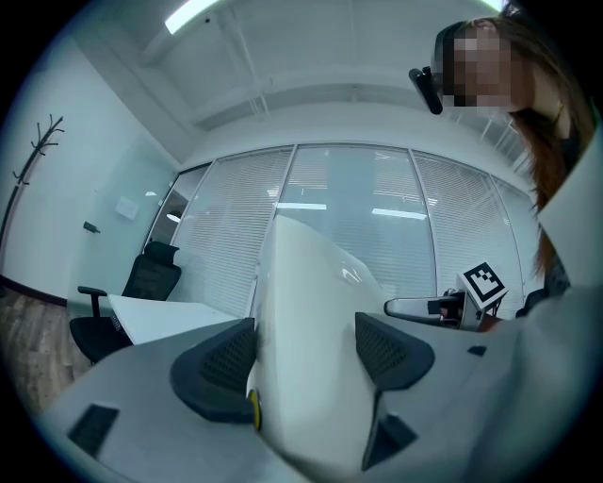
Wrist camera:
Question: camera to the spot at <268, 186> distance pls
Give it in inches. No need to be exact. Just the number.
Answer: 44

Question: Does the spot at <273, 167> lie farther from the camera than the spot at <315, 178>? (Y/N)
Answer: Y.

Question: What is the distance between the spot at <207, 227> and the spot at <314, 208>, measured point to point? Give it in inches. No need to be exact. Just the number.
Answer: 36

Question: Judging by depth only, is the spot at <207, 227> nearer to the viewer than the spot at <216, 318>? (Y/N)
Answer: N.

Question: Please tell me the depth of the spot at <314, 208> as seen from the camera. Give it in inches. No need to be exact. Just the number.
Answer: 37

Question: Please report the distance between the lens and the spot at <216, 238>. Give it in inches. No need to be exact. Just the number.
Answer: 41

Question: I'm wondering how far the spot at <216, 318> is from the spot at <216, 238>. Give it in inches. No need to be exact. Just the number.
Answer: 25

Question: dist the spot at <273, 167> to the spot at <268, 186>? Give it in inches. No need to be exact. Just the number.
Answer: 9

